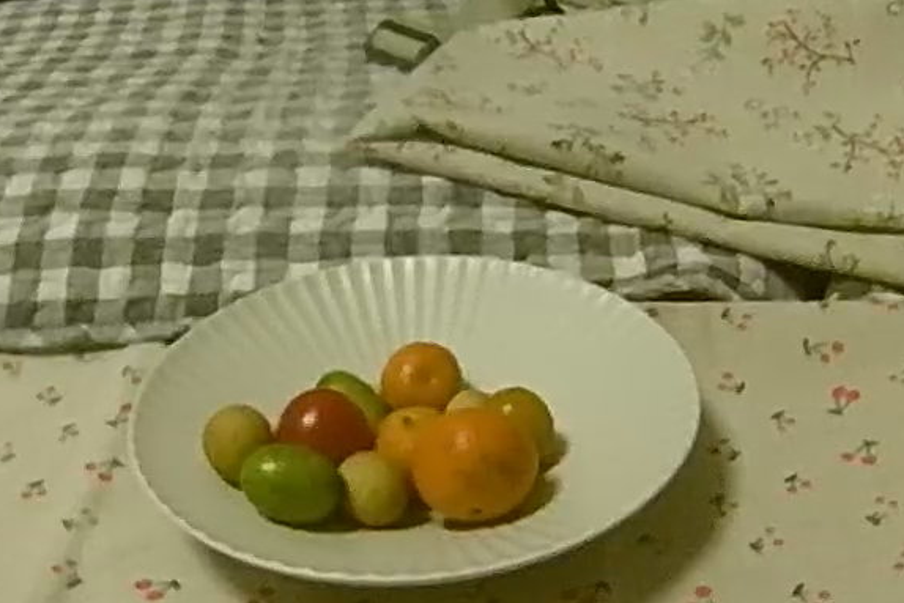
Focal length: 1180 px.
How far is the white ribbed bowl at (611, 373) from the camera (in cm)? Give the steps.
Physical size ~ 21.2 cm
Opposite edges: (133, 421), (698, 421)
Size in pixels = 698 - 133 = 565 px
Distance = focal length * physical size / size in pixels = 1180 * 21.2 / 565 = 44.3 cm
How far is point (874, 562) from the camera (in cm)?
38.0
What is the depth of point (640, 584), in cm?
39.7
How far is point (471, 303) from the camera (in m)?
0.511
